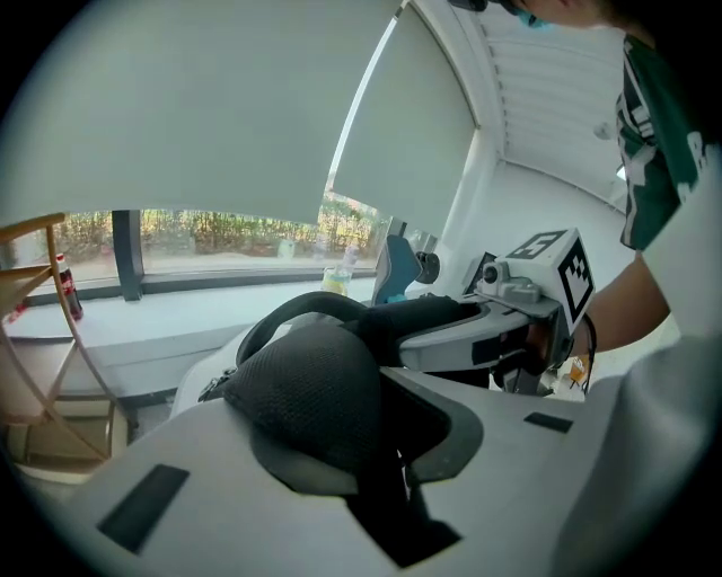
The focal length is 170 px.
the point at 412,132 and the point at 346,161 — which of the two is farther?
the point at 412,132

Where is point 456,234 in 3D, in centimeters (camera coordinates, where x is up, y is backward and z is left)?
(71.1, -227.9, -130.7)

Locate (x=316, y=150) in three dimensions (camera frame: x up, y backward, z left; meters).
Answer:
(0.649, -0.688, 0.244)

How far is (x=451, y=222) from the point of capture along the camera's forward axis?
2.283m

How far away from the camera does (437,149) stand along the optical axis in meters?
1.342

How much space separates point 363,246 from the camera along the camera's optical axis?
154.9 cm

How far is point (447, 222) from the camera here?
2.313 meters

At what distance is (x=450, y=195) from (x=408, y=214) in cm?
106.1

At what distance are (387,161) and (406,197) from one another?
401mm

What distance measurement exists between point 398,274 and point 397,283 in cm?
7.0

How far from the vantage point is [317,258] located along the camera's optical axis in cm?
125.6

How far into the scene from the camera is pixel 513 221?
258.3 centimetres

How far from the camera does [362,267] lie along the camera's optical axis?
1.689m

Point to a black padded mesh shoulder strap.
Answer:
[311, 394]

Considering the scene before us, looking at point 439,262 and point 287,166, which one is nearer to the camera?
point 287,166

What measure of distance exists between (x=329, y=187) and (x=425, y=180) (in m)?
1.085

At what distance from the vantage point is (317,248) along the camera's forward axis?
3.978ft

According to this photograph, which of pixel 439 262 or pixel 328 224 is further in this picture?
pixel 439 262
